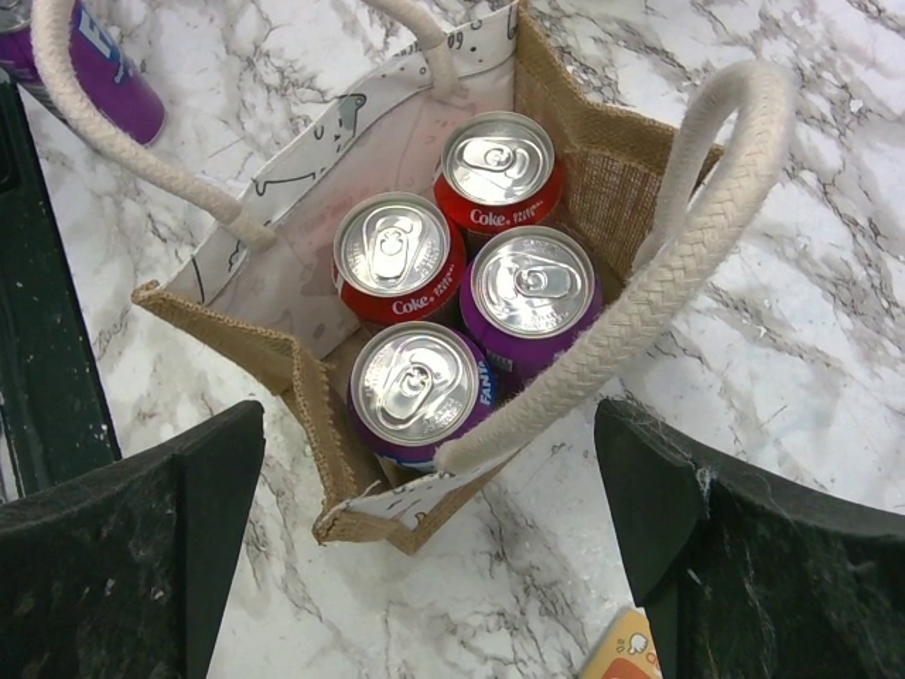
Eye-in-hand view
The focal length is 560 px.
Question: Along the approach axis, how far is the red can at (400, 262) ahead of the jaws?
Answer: 11 centimetres

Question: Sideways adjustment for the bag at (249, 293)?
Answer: left by 9 centimetres

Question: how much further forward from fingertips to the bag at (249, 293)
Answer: 10 centimetres

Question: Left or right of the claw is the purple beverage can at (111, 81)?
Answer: left

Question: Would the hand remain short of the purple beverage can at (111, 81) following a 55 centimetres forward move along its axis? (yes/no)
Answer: no

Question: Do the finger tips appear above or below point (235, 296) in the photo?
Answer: below

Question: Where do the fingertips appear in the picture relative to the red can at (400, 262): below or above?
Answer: below

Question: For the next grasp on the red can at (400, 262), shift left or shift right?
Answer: left

